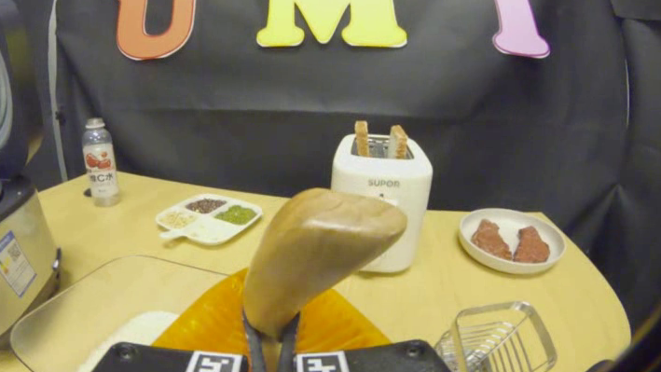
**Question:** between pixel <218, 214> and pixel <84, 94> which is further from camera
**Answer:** pixel <84, 94>

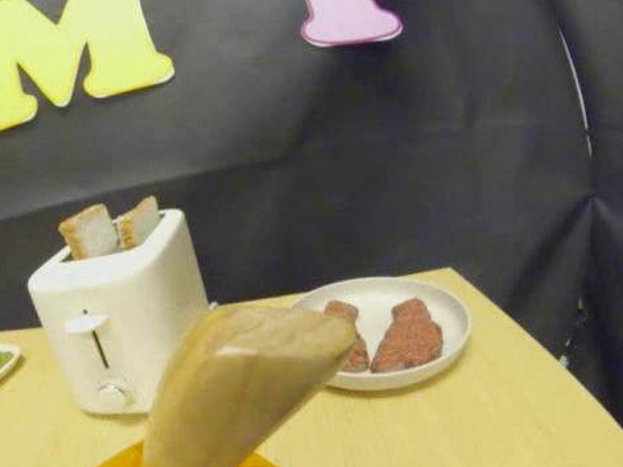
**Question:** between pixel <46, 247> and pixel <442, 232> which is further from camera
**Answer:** pixel <442, 232>

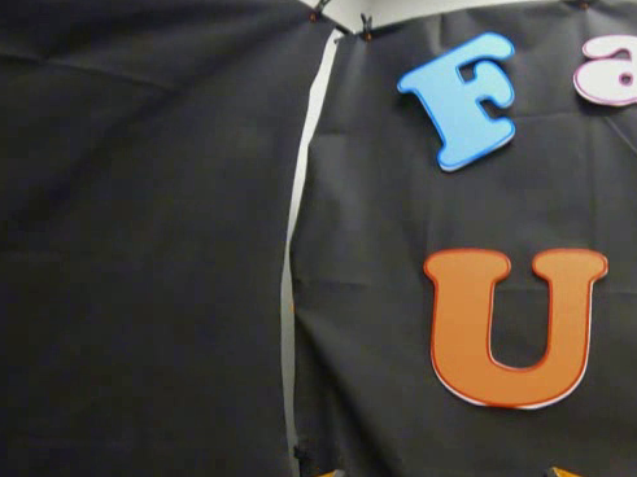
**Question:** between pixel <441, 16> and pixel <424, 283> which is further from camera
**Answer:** pixel <441, 16>

